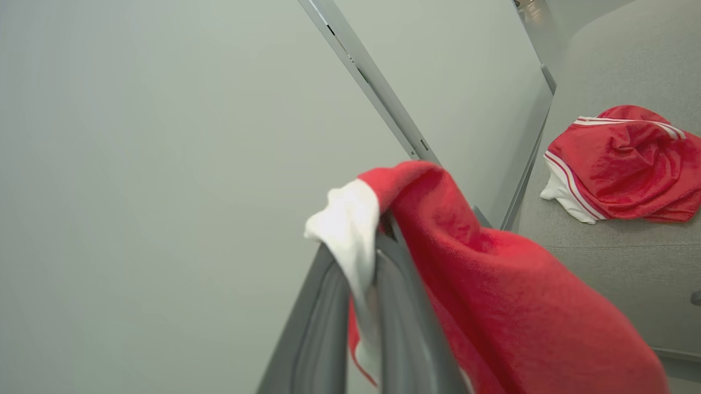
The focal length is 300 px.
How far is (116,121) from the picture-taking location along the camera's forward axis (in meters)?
0.382

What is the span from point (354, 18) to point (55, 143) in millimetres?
620

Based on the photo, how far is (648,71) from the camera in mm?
596

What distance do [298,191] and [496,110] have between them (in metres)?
0.860

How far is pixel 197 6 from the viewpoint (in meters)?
0.454

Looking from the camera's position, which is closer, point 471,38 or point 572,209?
point 572,209

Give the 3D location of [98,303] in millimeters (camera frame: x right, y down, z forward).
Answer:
(-315, 134, 362)

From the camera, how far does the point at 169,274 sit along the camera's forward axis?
0.414 metres

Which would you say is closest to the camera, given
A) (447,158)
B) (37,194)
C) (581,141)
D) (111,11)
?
(37,194)

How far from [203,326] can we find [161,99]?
0.341 metres

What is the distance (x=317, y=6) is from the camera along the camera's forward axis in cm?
61.0

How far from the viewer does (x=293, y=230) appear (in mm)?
538

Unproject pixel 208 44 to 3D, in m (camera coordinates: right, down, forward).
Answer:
(-0.234, -0.252, 0.464)

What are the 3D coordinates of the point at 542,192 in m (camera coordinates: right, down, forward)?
(0.379, -0.009, 0.565)

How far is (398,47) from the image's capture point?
0.764 meters

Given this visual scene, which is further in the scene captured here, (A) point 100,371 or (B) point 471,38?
(B) point 471,38

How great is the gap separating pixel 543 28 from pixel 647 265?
3229 millimetres

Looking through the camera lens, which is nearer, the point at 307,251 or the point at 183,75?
the point at 183,75

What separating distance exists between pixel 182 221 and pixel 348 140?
1.164ft

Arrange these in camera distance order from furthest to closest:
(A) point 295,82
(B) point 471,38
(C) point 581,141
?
(B) point 471,38
(A) point 295,82
(C) point 581,141

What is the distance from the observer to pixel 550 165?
529 mm

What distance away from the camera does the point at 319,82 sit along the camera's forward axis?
1.968 feet

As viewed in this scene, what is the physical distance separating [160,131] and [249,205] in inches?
6.65
